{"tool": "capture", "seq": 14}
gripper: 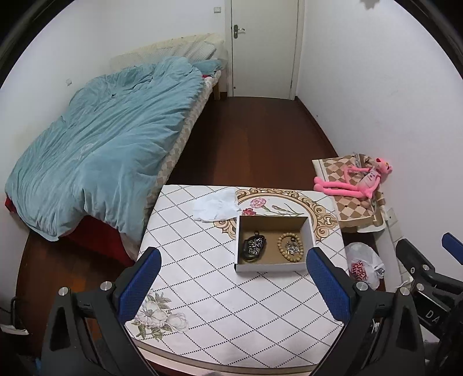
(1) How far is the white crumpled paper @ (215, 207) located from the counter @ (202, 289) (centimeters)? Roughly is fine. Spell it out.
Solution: Twenty-three centimetres.
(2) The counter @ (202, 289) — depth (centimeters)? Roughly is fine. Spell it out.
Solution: Thirty-seven centimetres.
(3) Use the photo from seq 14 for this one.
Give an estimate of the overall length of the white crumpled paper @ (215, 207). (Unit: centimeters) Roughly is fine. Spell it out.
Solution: Thirteen centimetres.
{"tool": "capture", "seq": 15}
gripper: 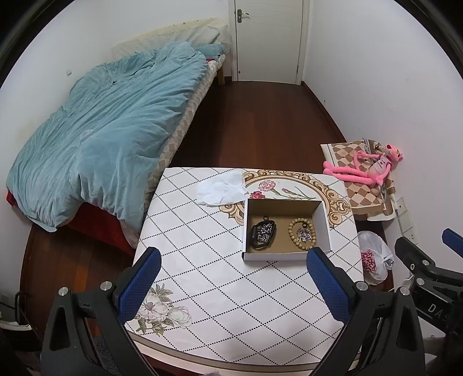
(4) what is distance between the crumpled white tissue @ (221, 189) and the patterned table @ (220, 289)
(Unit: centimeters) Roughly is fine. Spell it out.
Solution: Twenty-five centimetres.
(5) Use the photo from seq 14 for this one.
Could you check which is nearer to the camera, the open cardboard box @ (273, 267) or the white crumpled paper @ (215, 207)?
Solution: The open cardboard box.
